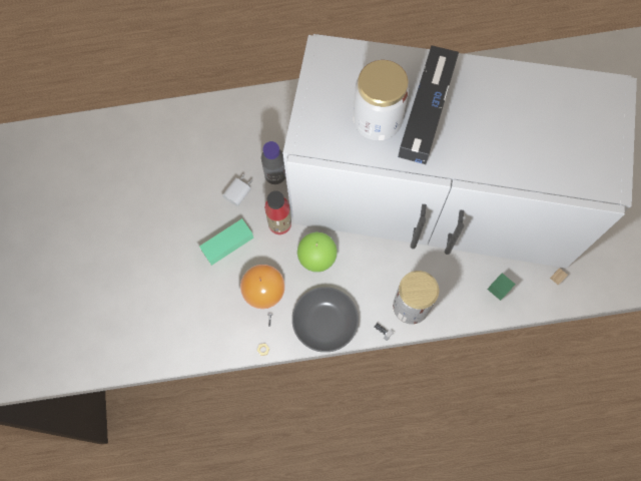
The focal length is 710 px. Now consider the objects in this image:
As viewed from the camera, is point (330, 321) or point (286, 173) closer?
point (286, 173)

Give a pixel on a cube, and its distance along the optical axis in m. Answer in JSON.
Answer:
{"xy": [501, 287], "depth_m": 1.269}

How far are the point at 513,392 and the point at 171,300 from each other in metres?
1.209

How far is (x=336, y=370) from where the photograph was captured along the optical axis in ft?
6.975

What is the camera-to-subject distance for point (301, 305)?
127.4cm

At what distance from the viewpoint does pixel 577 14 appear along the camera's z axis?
2.532 m

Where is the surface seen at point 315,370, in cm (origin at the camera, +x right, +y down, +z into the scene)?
(-1.4, 39.0, 212.6)

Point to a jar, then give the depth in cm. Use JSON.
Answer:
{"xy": [380, 99], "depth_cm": 99.3}

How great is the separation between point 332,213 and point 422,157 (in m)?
0.246

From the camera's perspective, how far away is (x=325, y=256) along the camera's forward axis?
1259 millimetres

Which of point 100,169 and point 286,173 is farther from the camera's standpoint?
point 100,169

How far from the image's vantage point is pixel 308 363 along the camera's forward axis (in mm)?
2133

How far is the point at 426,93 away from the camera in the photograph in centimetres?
108.5

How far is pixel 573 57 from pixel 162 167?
2.810 feet

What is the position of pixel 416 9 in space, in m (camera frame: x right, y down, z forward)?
(0.341, -0.825, 2.548)

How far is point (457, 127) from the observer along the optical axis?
1.105 metres

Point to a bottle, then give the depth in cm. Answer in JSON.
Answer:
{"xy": [277, 212], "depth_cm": 124.6}

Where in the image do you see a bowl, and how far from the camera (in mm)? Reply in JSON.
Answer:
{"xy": [325, 320], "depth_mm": 1279}

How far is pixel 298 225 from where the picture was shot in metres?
1.344

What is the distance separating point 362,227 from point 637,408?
1.254 m
